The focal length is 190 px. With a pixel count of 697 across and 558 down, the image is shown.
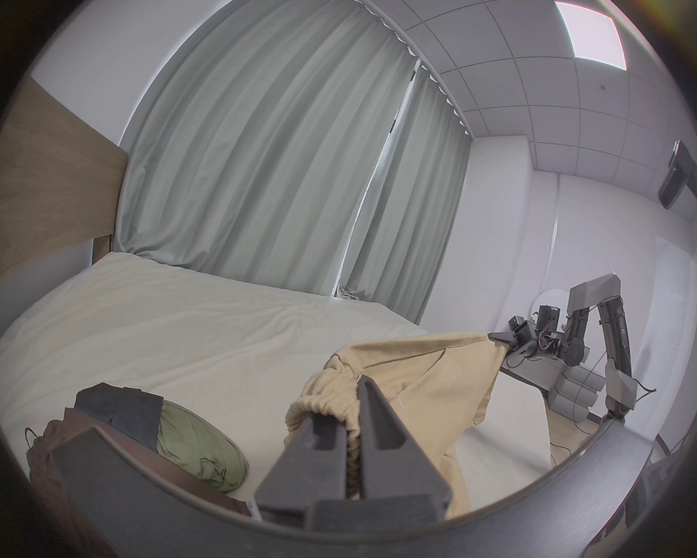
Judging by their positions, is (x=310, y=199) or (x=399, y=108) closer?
(x=310, y=199)

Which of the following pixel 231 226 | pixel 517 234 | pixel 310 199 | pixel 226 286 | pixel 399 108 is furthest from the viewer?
pixel 517 234

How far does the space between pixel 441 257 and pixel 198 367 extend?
2399mm

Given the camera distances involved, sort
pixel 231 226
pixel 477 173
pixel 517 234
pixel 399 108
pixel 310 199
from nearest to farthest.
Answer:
1. pixel 231 226
2. pixel 310 199
3. pixel 399 108
4. pixel 517 234
5. pixel 477 173

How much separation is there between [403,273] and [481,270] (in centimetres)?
92.8

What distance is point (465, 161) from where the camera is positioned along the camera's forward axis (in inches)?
78.03

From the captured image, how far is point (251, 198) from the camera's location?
0.929 metres

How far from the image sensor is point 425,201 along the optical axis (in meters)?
1.756

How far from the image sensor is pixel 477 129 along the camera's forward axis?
180.5 cm

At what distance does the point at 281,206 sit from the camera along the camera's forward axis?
3.373 feet

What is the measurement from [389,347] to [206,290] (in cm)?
84.6

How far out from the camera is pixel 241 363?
39.1 centimetres

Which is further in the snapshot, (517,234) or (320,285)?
(517,234)

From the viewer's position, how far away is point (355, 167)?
1.215 m

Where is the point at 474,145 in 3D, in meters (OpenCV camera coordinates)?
(1.761, -1.877, 1.970)

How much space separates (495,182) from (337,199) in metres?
2.068

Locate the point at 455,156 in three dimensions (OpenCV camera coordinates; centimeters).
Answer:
(128.4, -147.5, 182.0)

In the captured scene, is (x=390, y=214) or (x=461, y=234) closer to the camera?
(x=390, y=214)

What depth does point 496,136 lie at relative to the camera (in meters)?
1.742

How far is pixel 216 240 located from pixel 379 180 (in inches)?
47.10

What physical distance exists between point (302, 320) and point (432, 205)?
1746 millimetres

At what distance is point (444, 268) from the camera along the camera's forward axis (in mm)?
2128

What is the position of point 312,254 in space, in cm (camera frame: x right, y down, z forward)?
(-24.4, -16.7, 124.5)
